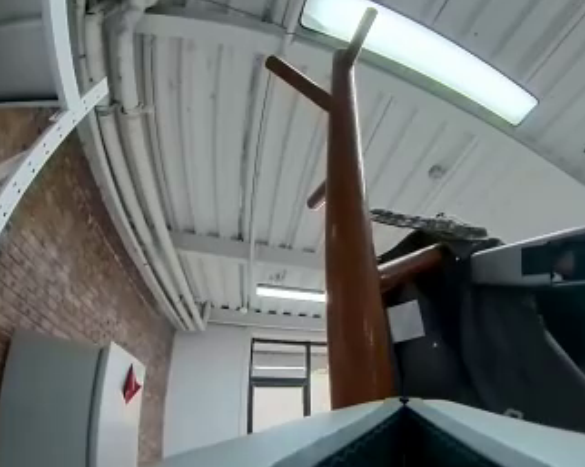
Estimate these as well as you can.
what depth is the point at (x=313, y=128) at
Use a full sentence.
The estimated depth of the point at (x=313, y=128) from the camera is 1831 mm.

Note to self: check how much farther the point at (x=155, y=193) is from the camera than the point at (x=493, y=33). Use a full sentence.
Along the optical axis, the point at (x=155, y=193) is offset behind the point at (x=493, y=33) by 854 mm.

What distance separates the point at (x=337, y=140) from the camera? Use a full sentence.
From where the picture was taken, the point at (x=337, y=140) is about 235 mm away.

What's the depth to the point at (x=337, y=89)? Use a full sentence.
Along the camera's viewing axis, the point at (x=337, y=89) is 301 mm out.

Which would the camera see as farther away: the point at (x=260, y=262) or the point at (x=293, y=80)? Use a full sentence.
In terms of distance to the camera, between the point at (x=260, y=262) and the point at (x=293, y=80) the larger belongs to the point at (x=260, y=262).

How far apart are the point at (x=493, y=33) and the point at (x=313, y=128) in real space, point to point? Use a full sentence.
As the crow flies, the point at (x=493, y=33) to the point at (x=313, y=128) is 1235 mm.

